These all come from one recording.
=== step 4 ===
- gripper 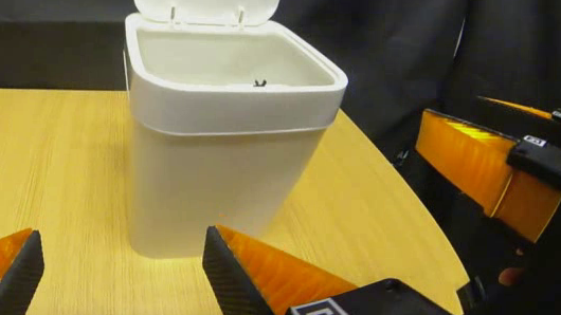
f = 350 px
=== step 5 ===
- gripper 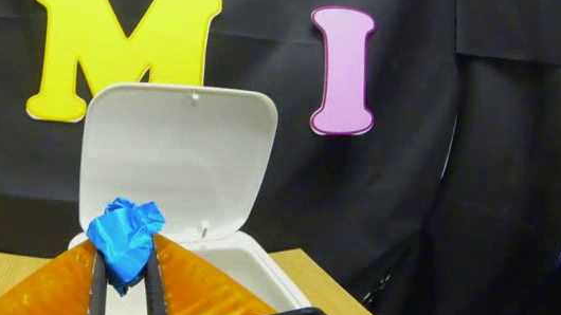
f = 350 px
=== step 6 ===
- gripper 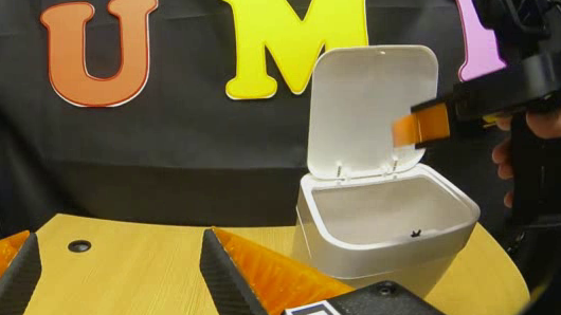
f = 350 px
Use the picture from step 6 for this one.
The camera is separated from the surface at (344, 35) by 727 millimetres.
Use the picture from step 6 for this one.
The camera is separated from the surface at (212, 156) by 774 millimetres.
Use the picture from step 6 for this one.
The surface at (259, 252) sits 138 millimetres from the camera.
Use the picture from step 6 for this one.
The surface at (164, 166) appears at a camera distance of 765 millimetres.
